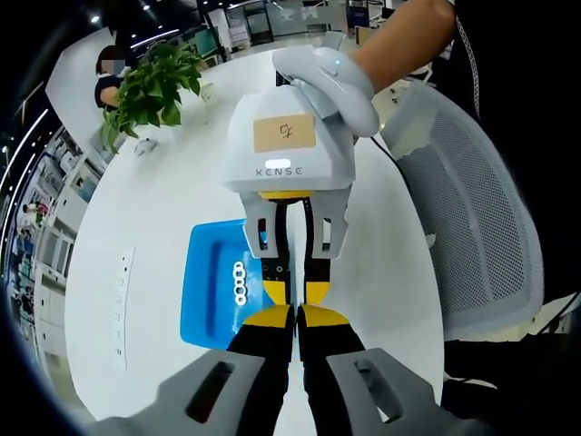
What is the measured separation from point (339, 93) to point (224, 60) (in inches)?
75.36

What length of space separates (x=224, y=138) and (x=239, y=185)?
0.445 metres

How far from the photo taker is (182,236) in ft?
1.037

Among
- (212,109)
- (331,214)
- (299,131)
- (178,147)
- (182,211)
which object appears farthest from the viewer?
(212,109)

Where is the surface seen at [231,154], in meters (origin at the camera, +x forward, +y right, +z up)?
(0.077, -0.027, 0.028)

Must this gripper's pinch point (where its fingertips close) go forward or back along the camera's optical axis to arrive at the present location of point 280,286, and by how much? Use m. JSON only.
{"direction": "forward", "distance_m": 0.047}

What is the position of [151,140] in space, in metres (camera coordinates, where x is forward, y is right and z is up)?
(0.512, -0.522, 0.286)

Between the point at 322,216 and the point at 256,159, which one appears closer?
the point at 256,159

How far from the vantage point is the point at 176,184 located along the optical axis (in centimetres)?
39.2

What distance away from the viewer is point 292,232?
287mm

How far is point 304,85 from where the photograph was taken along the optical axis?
7.2 centimetres

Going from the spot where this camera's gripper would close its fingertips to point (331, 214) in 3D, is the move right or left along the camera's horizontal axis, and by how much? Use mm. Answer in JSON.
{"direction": "right", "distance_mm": 25}

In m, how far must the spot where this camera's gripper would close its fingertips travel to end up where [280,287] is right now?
0.050

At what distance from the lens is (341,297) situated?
23.0cm

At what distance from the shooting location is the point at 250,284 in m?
0.254

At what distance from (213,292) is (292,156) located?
0.253 metres

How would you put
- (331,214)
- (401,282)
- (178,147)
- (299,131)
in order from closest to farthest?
(299,131)
(331,214)
(401,282)
(178,147)

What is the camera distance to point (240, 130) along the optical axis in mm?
76

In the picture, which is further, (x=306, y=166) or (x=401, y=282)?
(x=401, y=282)

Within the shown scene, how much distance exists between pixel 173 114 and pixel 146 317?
506mm

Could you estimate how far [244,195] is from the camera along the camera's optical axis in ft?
0.484

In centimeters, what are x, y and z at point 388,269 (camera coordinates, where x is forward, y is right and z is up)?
(23.7, 13.0, -7.0)

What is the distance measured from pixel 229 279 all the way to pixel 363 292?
7.49 inches

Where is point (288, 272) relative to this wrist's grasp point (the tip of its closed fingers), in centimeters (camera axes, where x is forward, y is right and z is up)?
(4.9, -0.9, 1.1)

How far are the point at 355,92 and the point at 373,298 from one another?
236 mm

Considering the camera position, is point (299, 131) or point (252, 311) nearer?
point (299, 131)

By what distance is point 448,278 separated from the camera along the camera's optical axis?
0.216m
